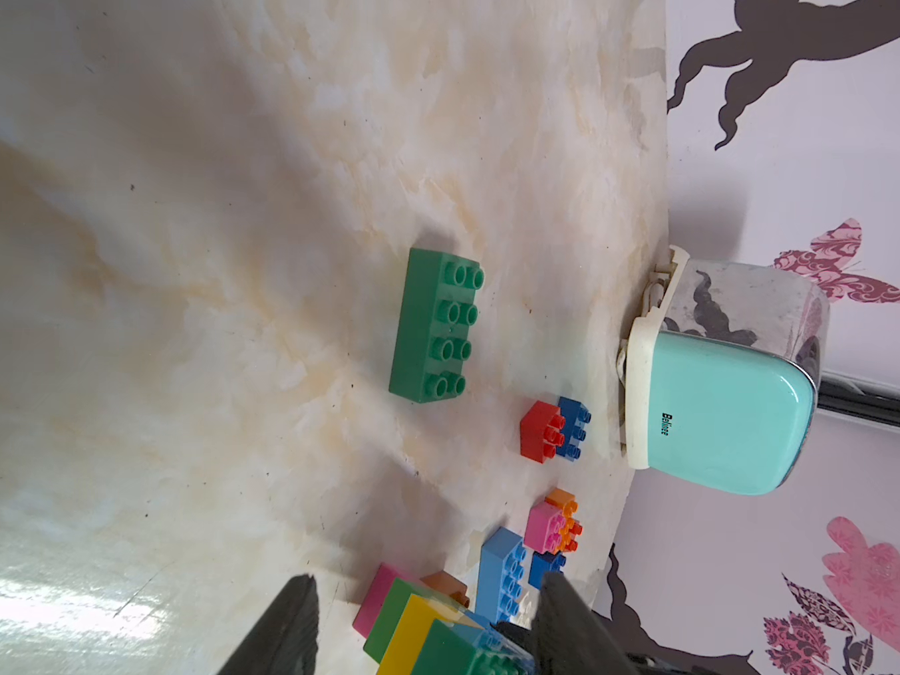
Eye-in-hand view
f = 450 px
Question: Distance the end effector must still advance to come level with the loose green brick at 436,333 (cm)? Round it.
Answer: 12 centimetres from the fingertips.

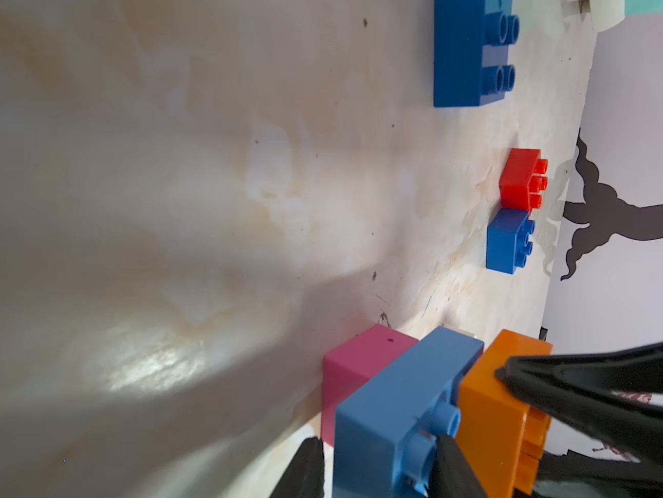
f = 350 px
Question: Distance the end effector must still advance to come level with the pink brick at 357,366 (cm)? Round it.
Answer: 2 centimetres from the fingertips.

